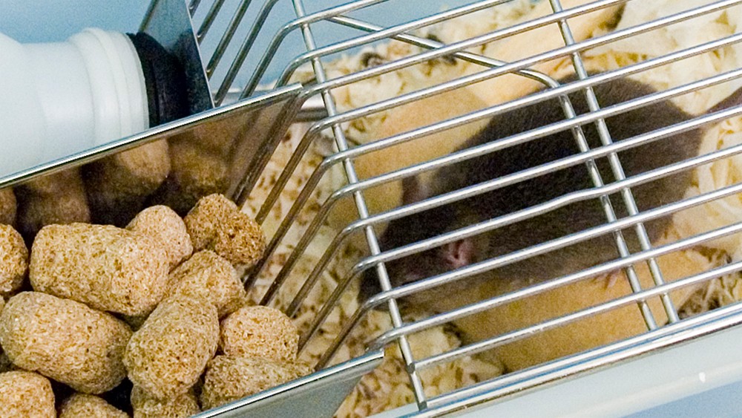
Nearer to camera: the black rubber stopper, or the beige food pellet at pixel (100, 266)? beige food pellet
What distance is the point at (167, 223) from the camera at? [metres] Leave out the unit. 0.218
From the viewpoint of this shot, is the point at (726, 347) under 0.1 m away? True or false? false
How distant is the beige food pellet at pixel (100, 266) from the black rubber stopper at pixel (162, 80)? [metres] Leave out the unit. 0.050
